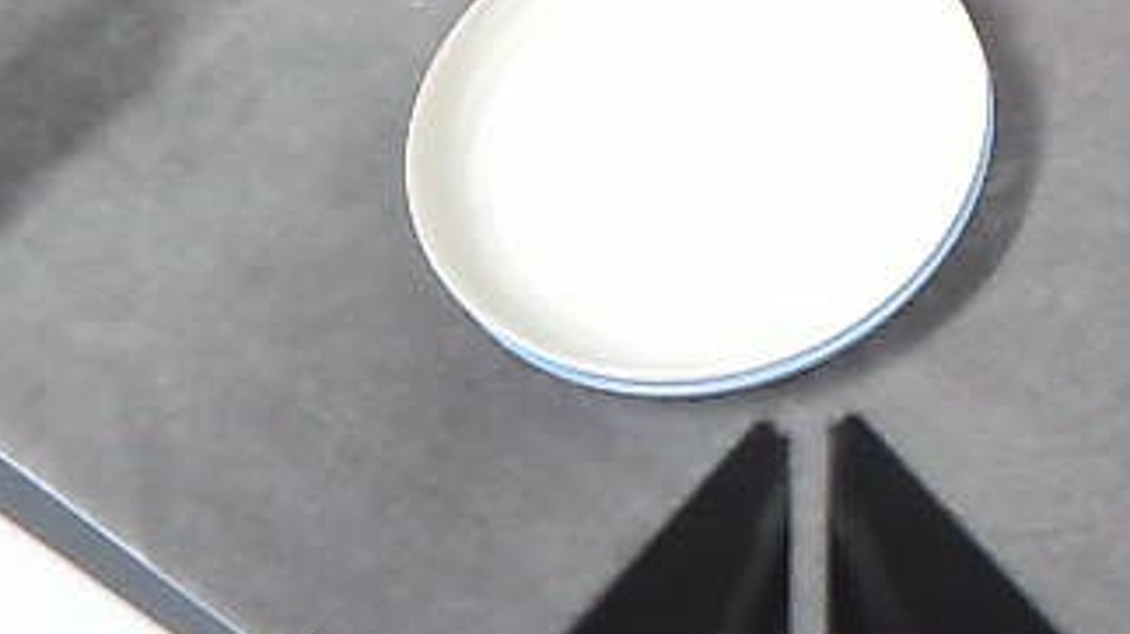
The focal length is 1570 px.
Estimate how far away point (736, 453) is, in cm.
11.8
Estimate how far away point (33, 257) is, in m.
0.60
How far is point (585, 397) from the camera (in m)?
0.52
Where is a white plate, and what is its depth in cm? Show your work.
Location: (697, 134)
Edges: (440, 272), (962, 11)
Apparent span = sqrt((962 - 440)^2 + (272 - 11)^2) = 584 px
Actual span ≈ 20.0 cm
Distance = focal length * actual span / apparent span = 1570 * 20.0 / 584 = 53.8 cm
